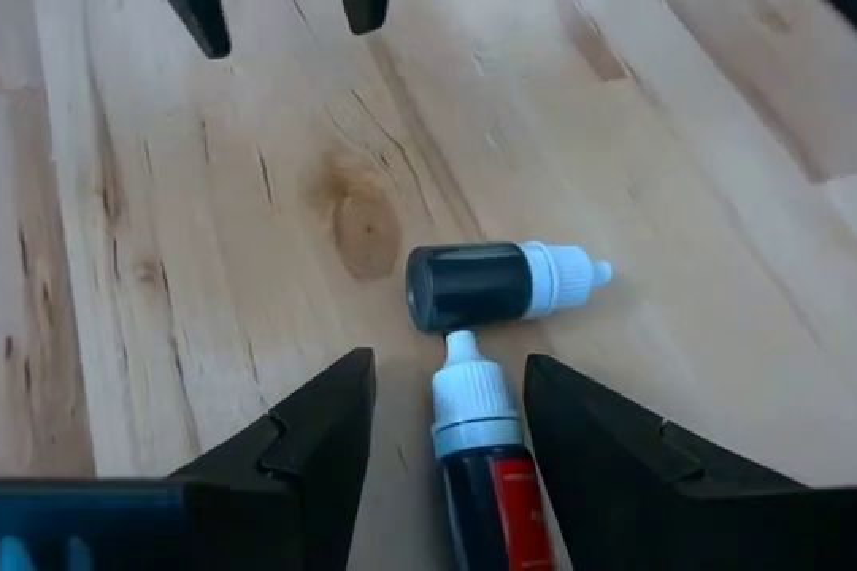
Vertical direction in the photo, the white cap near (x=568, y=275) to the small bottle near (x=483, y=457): down.
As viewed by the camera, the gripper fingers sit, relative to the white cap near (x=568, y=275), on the left.
